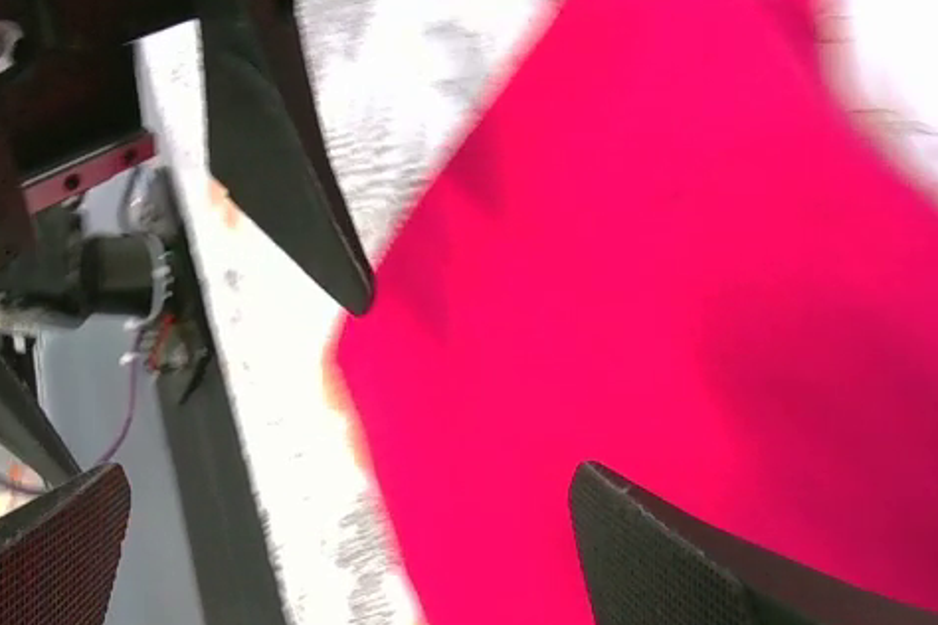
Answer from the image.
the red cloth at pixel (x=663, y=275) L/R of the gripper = right
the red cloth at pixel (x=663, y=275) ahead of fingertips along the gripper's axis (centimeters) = 7.6
